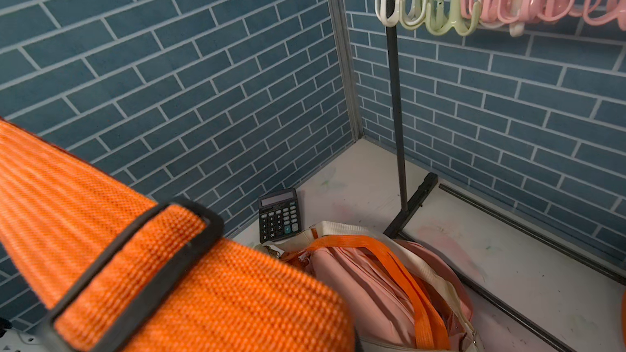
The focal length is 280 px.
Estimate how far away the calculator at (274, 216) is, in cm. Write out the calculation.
Physical size ≈ 12.1 cm
Edge pixels: (259, 218), (299, 213)
Size in pixels = sqrt((299 - 259)^2 + (218 - 213)^2) = 40 px
Distance from the camera = focal length * physical size / size in pixels = 280 * 12.1 / 40 = 84.7 cm
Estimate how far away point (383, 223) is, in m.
0.733
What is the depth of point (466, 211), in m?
0.709
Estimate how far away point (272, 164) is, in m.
0.860
